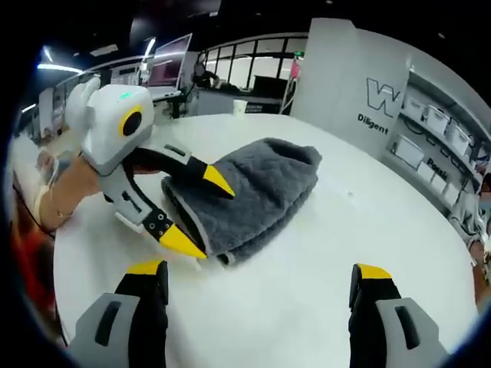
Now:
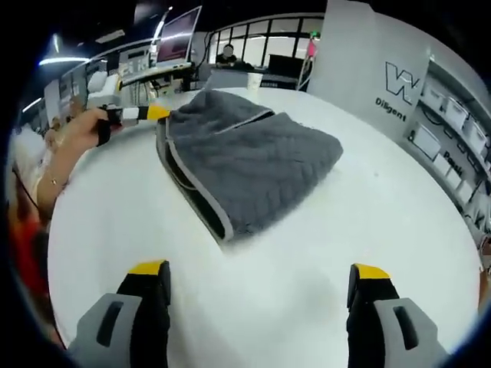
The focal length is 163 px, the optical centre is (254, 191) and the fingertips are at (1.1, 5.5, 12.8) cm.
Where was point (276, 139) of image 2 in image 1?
[259, 170]
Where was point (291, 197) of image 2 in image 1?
[276, 221]
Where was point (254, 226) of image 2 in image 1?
[242, 251]
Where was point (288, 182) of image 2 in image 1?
[273, 206]
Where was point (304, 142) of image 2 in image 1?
[285, 171]
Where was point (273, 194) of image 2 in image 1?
[258, 219]
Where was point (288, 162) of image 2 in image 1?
[272, 188]
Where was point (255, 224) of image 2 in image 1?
[243, 249]
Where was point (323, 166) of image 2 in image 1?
[303, 191]
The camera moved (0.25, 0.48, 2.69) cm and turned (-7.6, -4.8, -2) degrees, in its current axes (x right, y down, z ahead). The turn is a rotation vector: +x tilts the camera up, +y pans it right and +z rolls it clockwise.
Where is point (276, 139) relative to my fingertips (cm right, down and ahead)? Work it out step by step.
Same point in image 1: (259, 170)
Lens distortion: small
With the camera's turn undone = (259, 170) rotated by (7.6, 4.8, 2) degrees = (274, 148)
Disparity in y = 148 − 139 = 9 px, too small to triangulate
Depth by eye ≈ 22.7 cm
Right of the camera ≈ 3.2 cm
Down from the camera ≈ -7.6 cm
Offset = (right, down, depth) − fingertips = (3.2, -7.6, 22.7) − (1.1, 5.5, 12.8) = (2.1, -13.1, 9.9) cm
Between the fingers? no
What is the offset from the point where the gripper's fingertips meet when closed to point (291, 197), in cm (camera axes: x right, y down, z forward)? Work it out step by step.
Same point in image 1: (276, 221)
Lens distortion: small
With the camera's turn undone = (276, 221) rotated by (7.6, 4.8, 2) degrees = (289, 200)
Disparity in y = 200 − 197 = 3 px, too small to triangulate
Depth by eye ≈ 18.6 cm
Right of the camera ≈ 4.4 cm
Down from the camera ≈ 0.7 cm
Offset = (right, down, depth) − fingertips = (4.4, 0.7, 18.6) − (1.1, 5.5, 12.8) = (3.3, -4.8, 5.8) cm
Between the fingers? no
